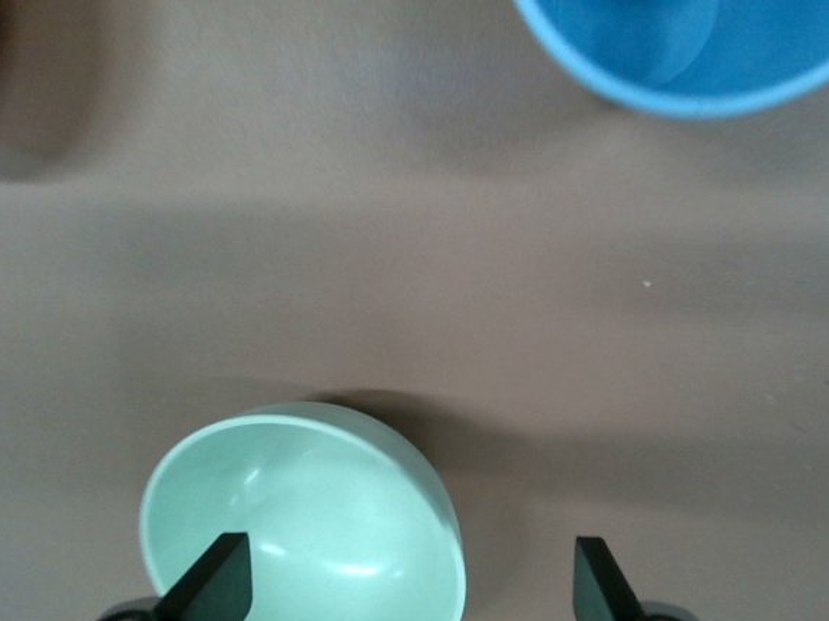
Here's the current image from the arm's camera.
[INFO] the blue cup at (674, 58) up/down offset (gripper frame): up 157 millimeters
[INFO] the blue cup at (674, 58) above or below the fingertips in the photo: above
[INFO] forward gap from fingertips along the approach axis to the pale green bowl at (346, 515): 107 millimeters
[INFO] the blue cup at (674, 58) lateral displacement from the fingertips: right 89 millimeters
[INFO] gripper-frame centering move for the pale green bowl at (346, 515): left 41 millimeters, down 36 millimeters
